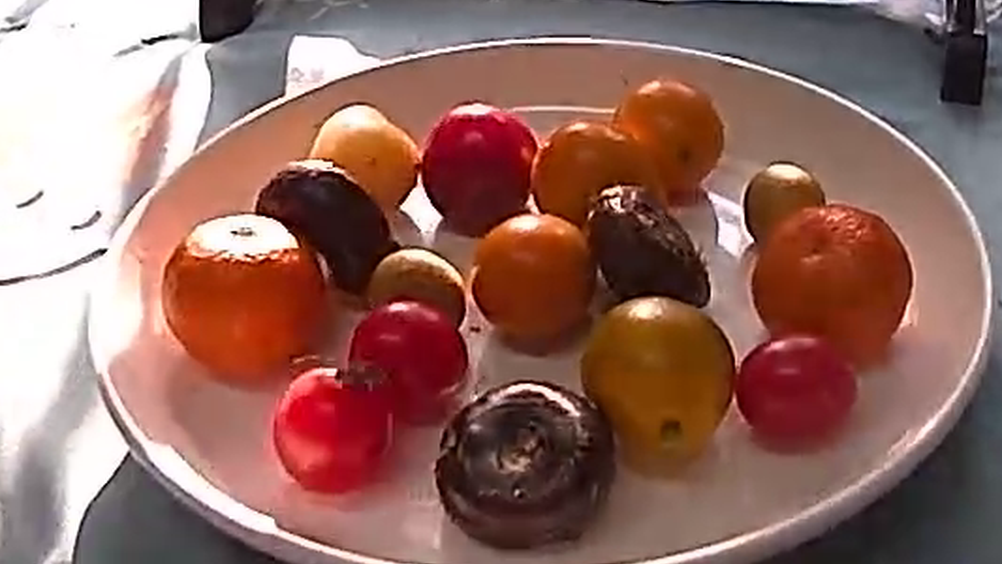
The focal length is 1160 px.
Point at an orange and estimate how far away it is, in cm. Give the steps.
Position in the image: (828, 275)
Opposite edges: (757, 247), (906, 305)
Span in the image = √((906 - 757)² + (305 - 247)²) = 160 px
Real span ≈ 4.4 cm
Depth = focal length · real span / span in the image = 1160 · 4.4 / 160 = 31.9 cm
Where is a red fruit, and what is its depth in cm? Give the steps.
Position in the image: (484, 156)
Opposite edges: (465, 233), (488, 105)
Span in the image = √((488 - 465)² + (233 - 105)²) = 130 px
Real span ≈ 4.2 cm
Depth = focal length · real span / span in the image = 1160 · 4.2 / 130 = 37.5 cm
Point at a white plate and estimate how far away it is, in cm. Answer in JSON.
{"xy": [410, 531], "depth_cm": 27.7}
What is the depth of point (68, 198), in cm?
42.3
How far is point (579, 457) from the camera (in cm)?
26.5
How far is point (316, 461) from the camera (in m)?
0.280
